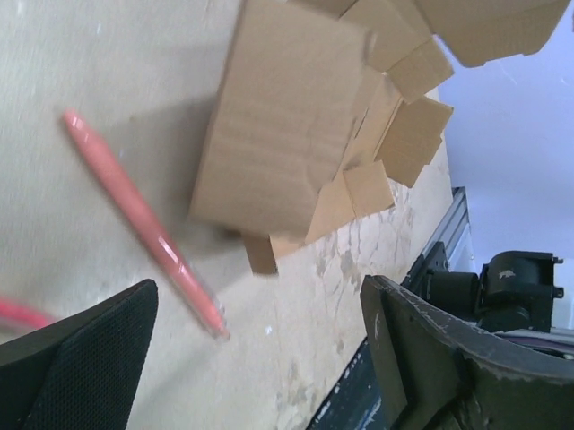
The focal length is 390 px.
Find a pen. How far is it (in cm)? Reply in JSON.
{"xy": [109, 172], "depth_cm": 17.3}
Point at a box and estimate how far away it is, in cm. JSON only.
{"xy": [328, 124], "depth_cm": 16.7}
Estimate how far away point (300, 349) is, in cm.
30.1
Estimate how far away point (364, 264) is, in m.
0.40
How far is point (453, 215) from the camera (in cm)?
67.4
